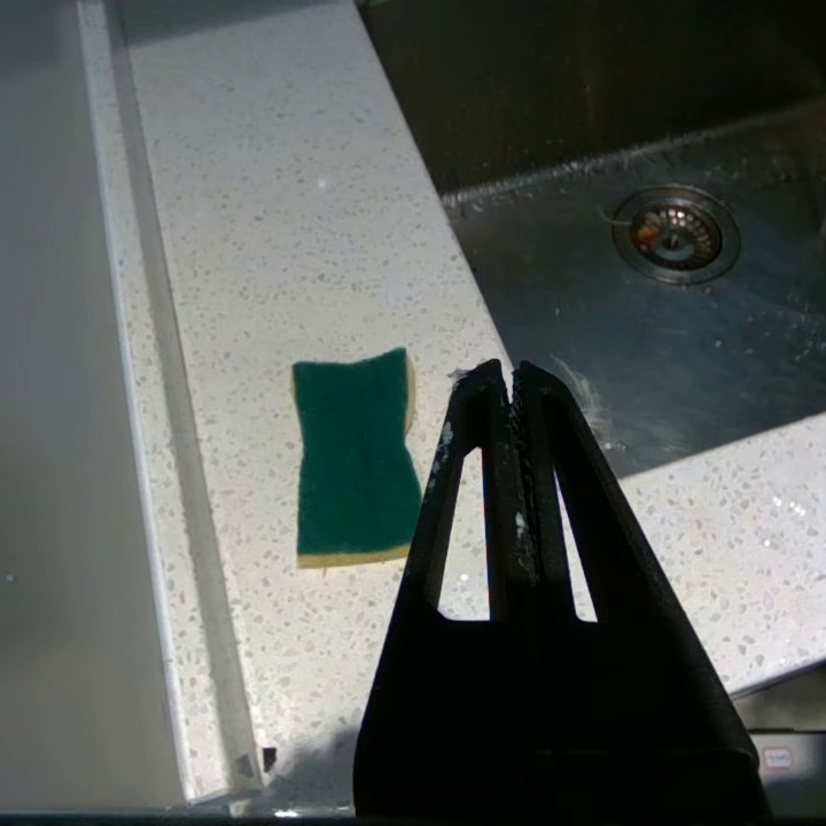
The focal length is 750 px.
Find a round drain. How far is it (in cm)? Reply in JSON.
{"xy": [677, 236], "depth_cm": 70.3}
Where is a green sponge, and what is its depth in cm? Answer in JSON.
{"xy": [356, 397], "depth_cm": 35.6}
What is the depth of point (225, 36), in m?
0.488
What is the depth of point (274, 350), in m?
0.375
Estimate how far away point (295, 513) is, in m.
0.335
